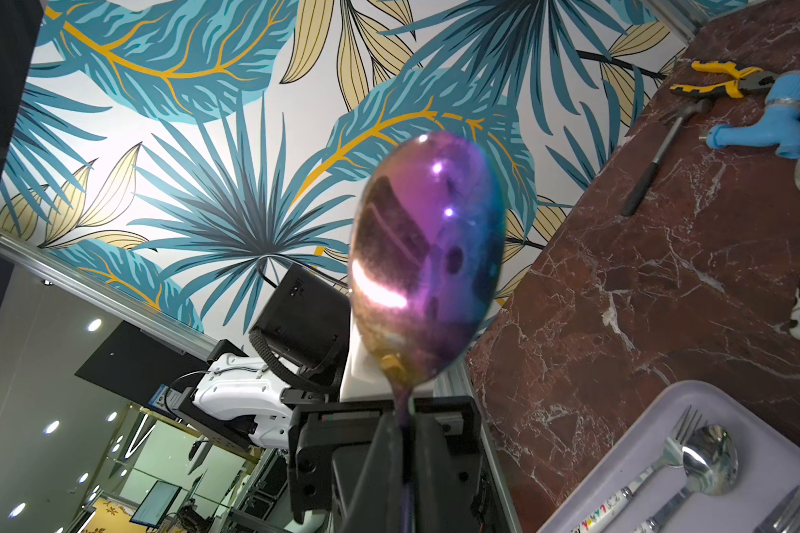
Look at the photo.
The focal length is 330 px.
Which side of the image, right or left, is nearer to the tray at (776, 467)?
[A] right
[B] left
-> [A]
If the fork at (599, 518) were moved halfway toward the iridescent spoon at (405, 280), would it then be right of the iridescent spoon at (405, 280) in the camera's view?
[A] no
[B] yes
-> [B]
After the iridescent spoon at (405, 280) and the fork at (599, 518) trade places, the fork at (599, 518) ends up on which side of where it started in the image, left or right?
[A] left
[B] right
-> [A]
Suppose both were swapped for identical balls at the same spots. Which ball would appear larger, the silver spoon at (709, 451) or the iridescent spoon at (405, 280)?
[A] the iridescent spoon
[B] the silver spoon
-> [A]
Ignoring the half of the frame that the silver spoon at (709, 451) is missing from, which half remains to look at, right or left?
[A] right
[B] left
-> [A]
